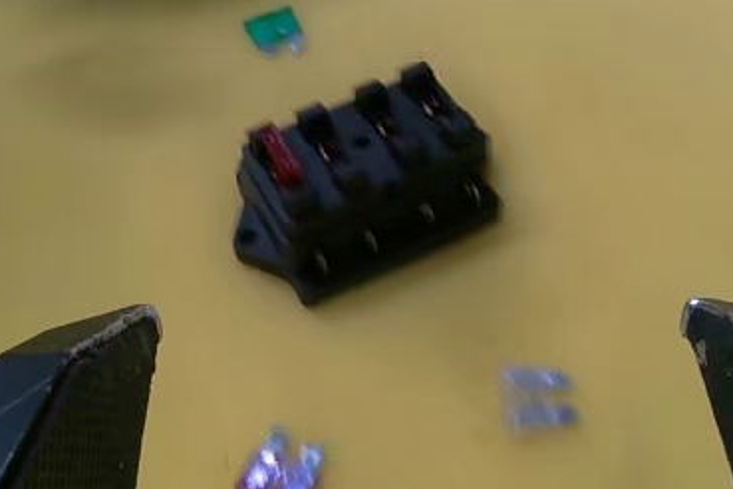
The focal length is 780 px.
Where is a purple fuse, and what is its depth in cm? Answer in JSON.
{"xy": [279, 480], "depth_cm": 18.7}
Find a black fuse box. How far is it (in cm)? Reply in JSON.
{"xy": [376, 179], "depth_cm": 20.4}
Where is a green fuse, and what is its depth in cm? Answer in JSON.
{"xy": [273, 30], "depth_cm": 27.8}
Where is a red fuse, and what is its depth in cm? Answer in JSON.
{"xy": [287, 169], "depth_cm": 20.2}
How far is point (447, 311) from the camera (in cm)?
21.4
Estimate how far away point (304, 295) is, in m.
0.210
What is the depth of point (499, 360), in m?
0.203
